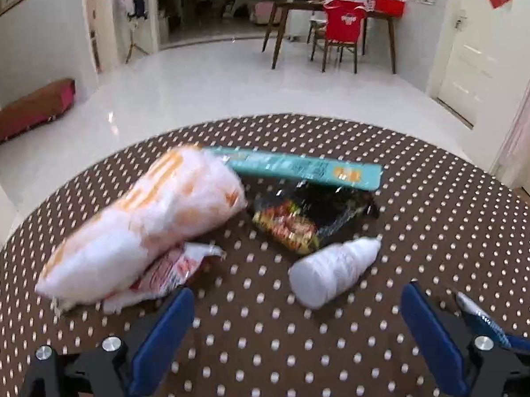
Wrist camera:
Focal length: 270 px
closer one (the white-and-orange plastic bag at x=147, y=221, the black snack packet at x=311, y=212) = the white-and-orange plastic bag
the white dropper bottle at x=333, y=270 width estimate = 2.5 centimetres
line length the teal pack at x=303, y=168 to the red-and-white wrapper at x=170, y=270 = 10.5 centimetres
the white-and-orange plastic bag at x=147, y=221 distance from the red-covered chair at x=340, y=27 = 287.5 centimetres
